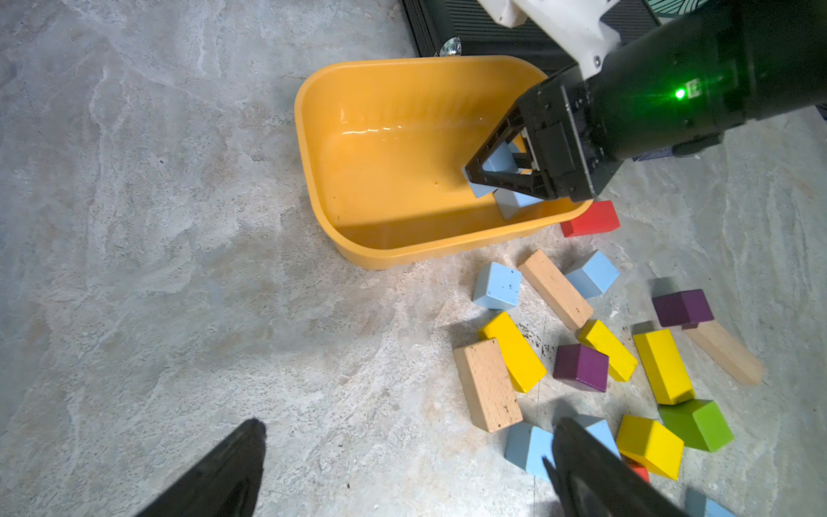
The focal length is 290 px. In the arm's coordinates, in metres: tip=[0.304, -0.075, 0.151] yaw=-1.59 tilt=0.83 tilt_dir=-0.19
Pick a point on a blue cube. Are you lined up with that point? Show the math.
Blue cube: at (592, 273)
Spot straight below the gripper: (376, 395)
Error right in the image ~ 0.193 m
Error up in the image ~ 0.095 m
Image right, in the arm's axes = (cos(yaw), sin(yaw)) = (cos(-1.59), sin(-1.59)) = (-0.019, -1.000)
Image up, in the arm's axes = (-sin(yaw), cos(yaw)) = (1.000, -0.019)
Move = error right * image right + error up * image up = 0.193 * (-0.019, -1.000) + 0.095 * (1.000, -0.019) = (0.091, -0.195) m
Target = tip + move = (0.304, -0.075) + (0.091, -0.195) = (0.395, -0.270) m
Length of the move = sqrt(0.091**2 + (-0.195)**2) = 0.215 m
Lined up (within 0.02 m)? 0.215 >= 0.02, so no
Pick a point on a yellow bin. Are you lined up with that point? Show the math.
Yellow bin: at (394, 121)
Spot straight below the gripper: (376, 395)
Error right in the image ~ 0.009 m
Error up in the image ~ 0.243 m
Image right, in the arm's axes = (cos(yaw), sin(yaw)) = (cos(-1.59), sin(-1.59)) = (-0.019, -1.000)
Image up, in the arm's axes = (-sin(yaw), cos(yaw)) = (1.000, -0.019)
Move = error right * image right + error up * image up = 0.009 * (-0.019, -1.000) + 0.243 * (1.000, -0.019) = (0.243, -0.014) m
Target = tip + move = (0.304, -0.075) + (0.243, -0.014) = (0.547, -0.089) m
Length of the move = sqrt(0.243**2 + (-0.014)**2) = 0.243 m
Lined up (within 0.02 m)? 0.243 >= 0.02, so no
